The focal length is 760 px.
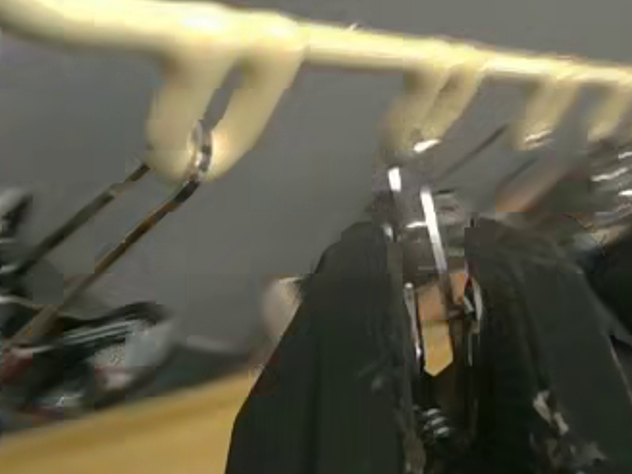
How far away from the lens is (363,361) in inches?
2.76

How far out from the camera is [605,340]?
0.225 feet

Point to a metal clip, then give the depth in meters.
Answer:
(415, 224), 0.095 meters

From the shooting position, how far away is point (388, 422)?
6.4 centimetres

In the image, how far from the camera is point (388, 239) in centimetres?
8.9

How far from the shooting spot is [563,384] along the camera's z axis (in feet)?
0.21

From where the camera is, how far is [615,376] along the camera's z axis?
0.07 m

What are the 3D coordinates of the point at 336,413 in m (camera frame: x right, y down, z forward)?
(0.002, 0.015, 0.065)

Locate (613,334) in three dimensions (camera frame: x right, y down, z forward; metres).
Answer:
(0.028, 0.009, 0.071)

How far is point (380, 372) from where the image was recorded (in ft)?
0.23

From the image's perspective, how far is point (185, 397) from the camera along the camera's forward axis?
0.36 metres
